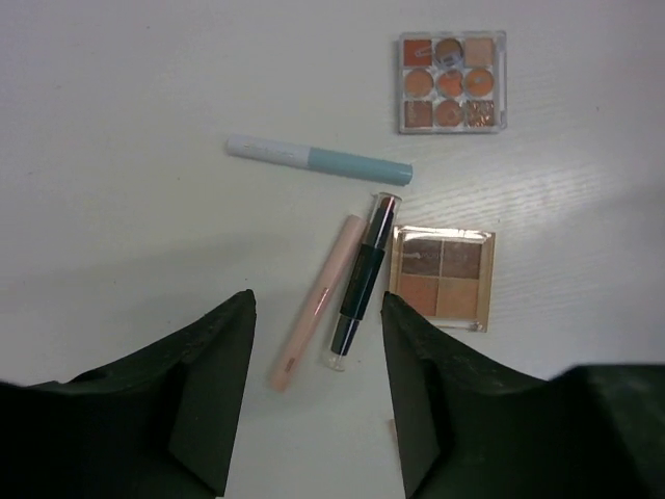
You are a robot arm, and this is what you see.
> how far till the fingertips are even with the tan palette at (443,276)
Approximately 8.0 centimeters.
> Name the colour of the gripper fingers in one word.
Black
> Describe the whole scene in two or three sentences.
Several cosmetic items lie on a pale, smooth surface seen from above. Two palettes sit toward the right, with slim stick-shaped items near them. The dark fingers of a gripper reach in from the bottom of the view.
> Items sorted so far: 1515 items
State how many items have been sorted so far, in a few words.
1515 items
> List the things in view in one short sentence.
There are two makeup palettes, three slim sticks, two dark gripper fingers and part of a tan item at the bottom edge.
